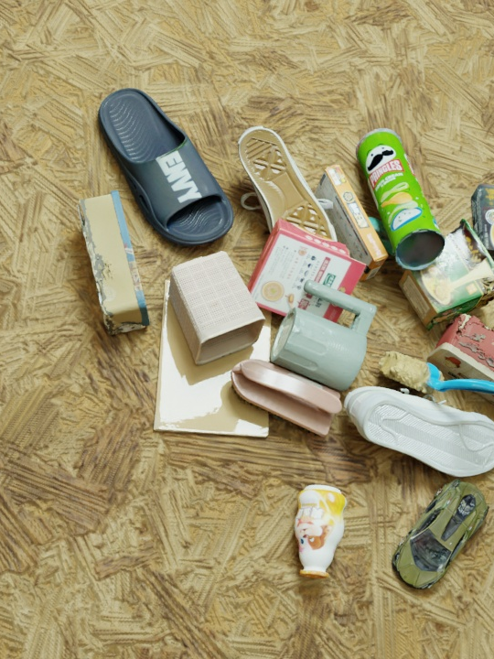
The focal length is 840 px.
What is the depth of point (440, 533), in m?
1.065
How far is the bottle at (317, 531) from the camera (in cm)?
103.4
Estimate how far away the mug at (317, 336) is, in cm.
110.1
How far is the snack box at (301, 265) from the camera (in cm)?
112.1
